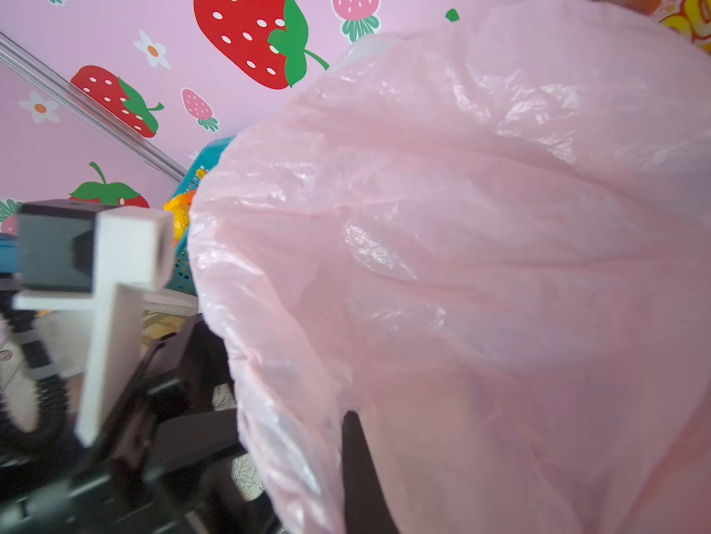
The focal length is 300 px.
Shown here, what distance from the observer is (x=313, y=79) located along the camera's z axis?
50.1 cm

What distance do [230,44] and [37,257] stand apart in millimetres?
530

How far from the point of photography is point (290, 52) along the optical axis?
18.56 inches

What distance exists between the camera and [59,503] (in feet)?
0.32

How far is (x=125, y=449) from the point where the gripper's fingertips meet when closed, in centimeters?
7.7

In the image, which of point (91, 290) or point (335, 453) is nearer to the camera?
point (335, 453)

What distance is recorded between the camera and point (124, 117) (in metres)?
0.69

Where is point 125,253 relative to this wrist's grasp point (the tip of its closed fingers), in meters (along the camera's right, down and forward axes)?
(-0.073, -0.053, 0.003)

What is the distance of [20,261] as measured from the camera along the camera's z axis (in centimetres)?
9.5

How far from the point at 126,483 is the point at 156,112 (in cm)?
77.5

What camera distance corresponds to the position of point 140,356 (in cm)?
12.9

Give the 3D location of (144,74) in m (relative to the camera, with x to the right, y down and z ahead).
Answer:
(-0.425, -0.362, 0.573)

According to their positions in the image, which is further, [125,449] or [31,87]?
[31,87]

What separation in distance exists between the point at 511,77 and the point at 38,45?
893mm

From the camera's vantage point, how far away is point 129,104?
648 millimetres

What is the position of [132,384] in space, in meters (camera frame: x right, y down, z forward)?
(-0.092, 0.045, 0.120)

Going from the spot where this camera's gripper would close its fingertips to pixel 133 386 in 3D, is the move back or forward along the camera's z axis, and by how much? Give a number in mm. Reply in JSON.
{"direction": "forward", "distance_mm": 23}

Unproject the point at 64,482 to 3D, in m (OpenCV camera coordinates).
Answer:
(-0.096, 0.067, 0.096)

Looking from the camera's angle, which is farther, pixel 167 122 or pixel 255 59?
pixel 167 122

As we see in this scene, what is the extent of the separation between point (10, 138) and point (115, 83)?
23.0cm

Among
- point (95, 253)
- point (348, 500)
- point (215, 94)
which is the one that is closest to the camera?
point (348, 500)

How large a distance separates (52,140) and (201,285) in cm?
83.8

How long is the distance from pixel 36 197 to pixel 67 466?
0.79 m

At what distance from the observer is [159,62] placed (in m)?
0.54

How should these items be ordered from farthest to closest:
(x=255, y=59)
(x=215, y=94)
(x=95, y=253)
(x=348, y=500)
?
(x=215, y=94), (x=255, y=59), (x=95, y=253), (x=348, y=500)

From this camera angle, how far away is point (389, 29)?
41.1 centimetres
